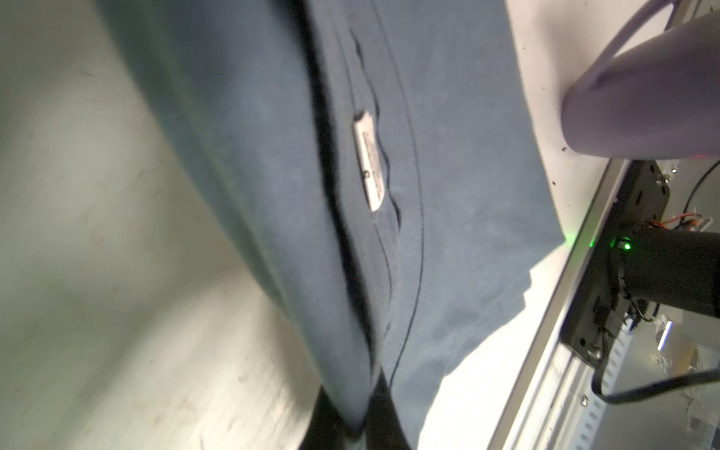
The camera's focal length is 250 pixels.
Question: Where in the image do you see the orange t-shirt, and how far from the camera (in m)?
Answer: This photo doesn't show any orange t-shirt.

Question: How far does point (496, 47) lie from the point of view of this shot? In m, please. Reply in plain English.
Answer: Looks like 0.143 meters.

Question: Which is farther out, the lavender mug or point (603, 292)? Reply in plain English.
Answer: My answer is point (603, 292).

